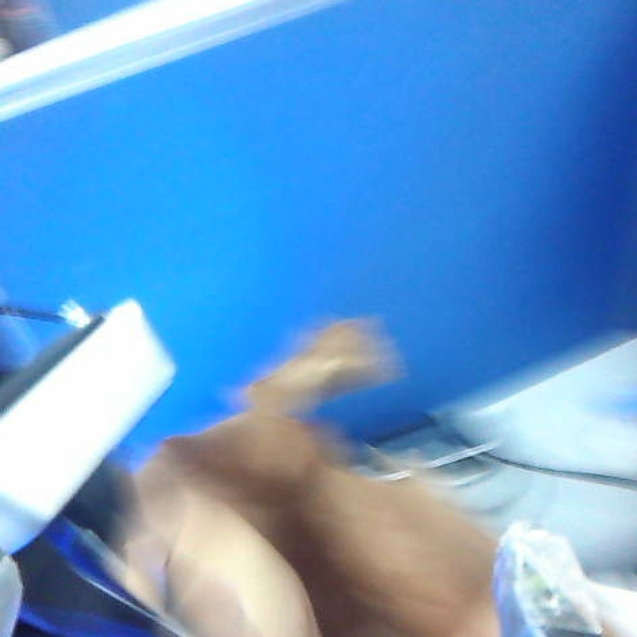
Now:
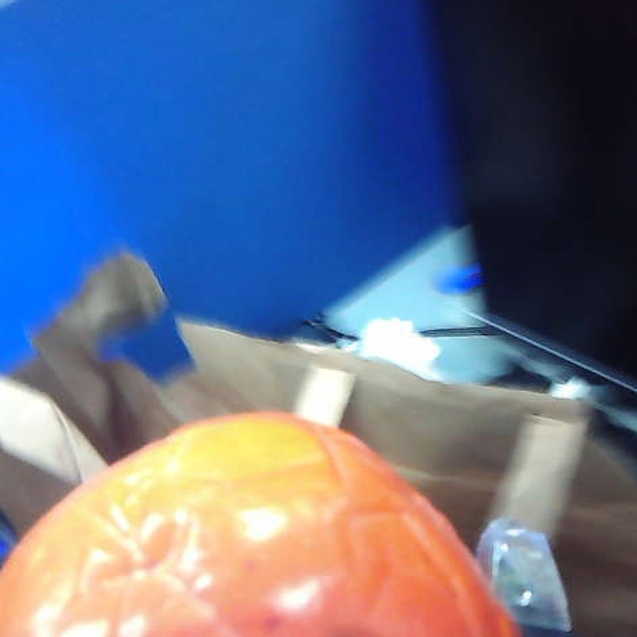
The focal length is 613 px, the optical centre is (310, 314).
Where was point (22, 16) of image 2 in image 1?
[211, 54]
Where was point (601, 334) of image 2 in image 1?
out of view
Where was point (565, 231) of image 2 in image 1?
out of view
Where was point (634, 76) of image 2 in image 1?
out of view
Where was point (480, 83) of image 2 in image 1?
out of view
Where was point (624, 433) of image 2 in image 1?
out of view
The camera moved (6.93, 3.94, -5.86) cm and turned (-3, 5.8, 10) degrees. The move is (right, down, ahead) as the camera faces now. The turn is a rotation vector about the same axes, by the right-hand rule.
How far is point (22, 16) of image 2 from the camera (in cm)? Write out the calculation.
In image 1: (211, 54)
Lens distortion: small
Without the rotation = (211, 54) rotated by (3, -5.8, -10) degrees = (94, 36)
Shift in x = 94 - 22 = 72 px
Pixels from centre = 94 - 310 = -216 px
Depth = (focal length * move right - pixels from centre * move ahead) / shift = (613 * 6.93 - (-216) * (-5.86)) / 72 = (4248.09 - 1265.76) / 72 = 2982.33 / 72 = 41.4 cm
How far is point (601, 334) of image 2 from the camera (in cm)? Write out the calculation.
In image 1: out of view, so can't triangulate
Depth by eye ~ 42.5 cm
